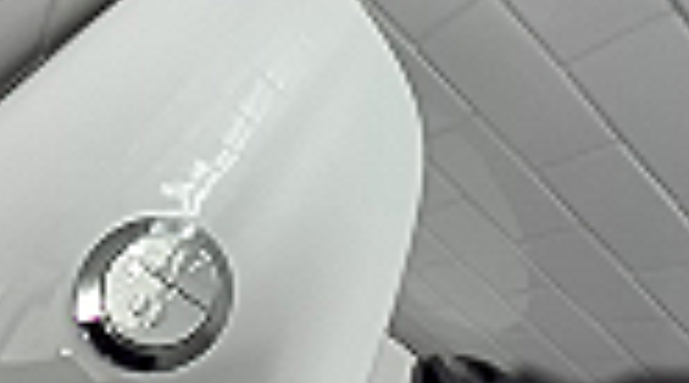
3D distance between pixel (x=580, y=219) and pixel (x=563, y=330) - 20.8 cm
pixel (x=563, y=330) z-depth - 58.9 cm
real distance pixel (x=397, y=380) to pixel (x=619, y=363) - 27.3 cm
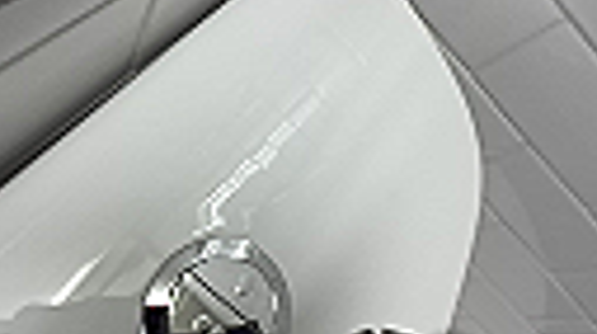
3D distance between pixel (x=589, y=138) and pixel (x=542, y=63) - 7.1 cm
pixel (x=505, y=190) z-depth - 39.4 cm
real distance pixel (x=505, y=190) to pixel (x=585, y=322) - 19.7 cm
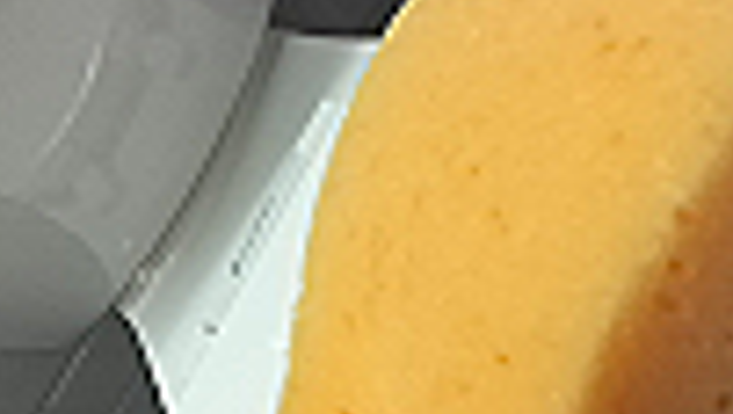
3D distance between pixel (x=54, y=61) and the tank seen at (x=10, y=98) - 2.8 cm
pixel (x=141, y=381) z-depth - 72.4 cm
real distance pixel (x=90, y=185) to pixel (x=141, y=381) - 42.1 cm
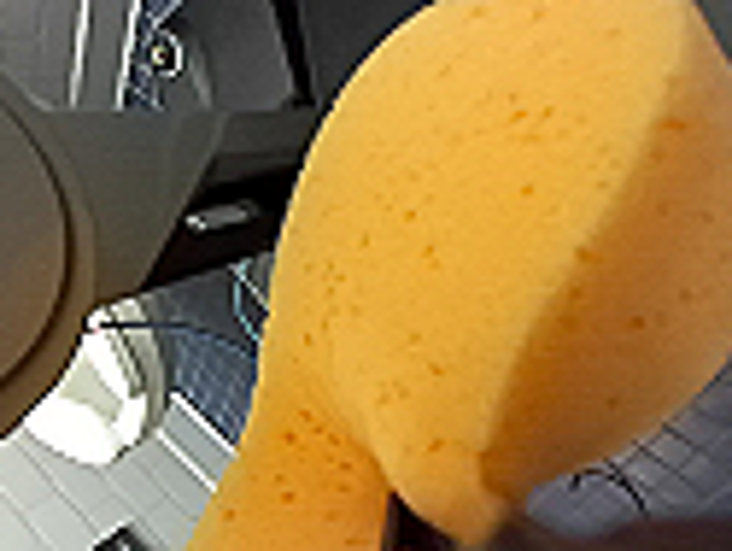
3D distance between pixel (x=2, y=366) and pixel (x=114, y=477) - 119.3 cm
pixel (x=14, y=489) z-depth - 108.0 cm
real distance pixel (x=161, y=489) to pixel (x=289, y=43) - 102.6 cm
